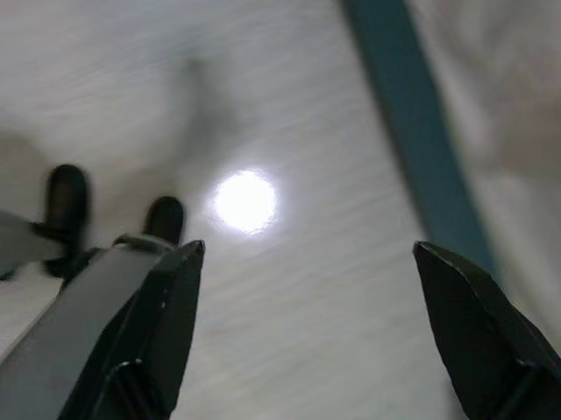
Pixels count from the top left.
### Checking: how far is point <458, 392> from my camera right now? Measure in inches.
3.4 in

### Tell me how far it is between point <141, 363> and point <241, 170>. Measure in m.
0.585 m

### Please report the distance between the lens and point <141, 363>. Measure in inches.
2.6 in

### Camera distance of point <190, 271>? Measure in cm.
9.7 cm

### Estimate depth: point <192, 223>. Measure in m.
0.632 m

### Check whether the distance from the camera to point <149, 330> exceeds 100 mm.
no

